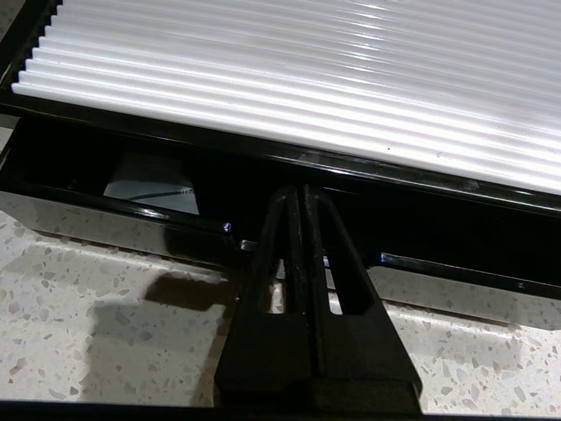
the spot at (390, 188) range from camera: 11 cm
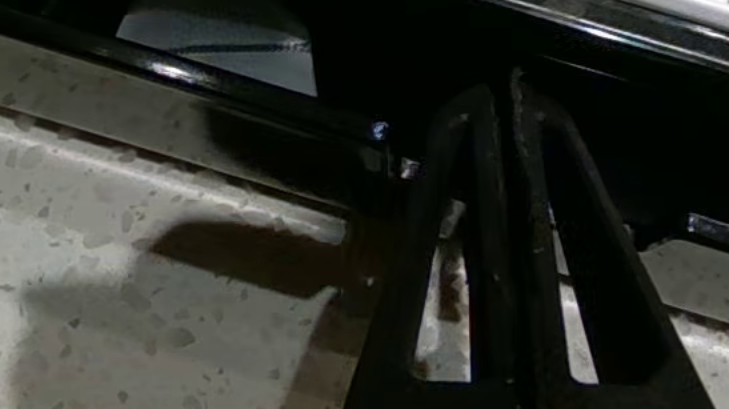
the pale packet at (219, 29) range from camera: 15 cm
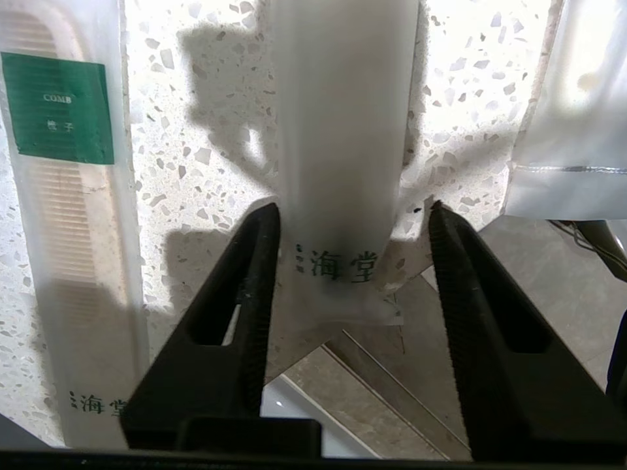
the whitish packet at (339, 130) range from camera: 12 cm
